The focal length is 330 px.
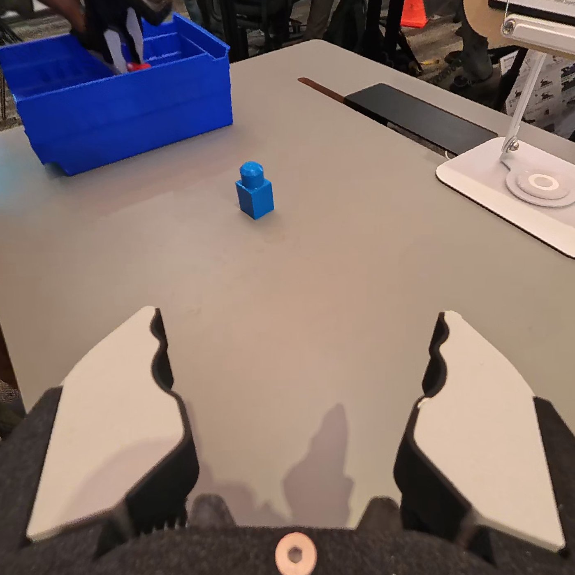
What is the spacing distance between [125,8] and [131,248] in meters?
0.36

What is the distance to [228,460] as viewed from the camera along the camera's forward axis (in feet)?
0.79

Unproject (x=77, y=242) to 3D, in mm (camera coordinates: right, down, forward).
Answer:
(-250, -49, 415)

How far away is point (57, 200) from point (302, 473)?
0.47 meters

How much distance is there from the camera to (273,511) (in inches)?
8.49

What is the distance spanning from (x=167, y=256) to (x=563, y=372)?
0.41m

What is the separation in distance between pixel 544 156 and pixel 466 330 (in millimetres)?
520

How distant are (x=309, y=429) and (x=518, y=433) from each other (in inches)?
8.09

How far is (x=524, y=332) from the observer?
301 mm

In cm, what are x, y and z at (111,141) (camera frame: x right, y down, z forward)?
(-24.6, -19.9, 50.6)

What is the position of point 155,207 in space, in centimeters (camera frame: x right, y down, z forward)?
(-17.1, -9.9, 45.4)

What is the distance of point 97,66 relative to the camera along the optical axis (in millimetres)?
613

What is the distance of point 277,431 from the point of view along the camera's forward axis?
253 millimetres

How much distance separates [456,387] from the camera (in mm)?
81

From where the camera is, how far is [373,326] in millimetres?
315

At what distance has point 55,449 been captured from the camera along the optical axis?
6.6cm

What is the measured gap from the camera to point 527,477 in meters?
0.06

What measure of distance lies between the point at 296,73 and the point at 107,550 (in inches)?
32.26
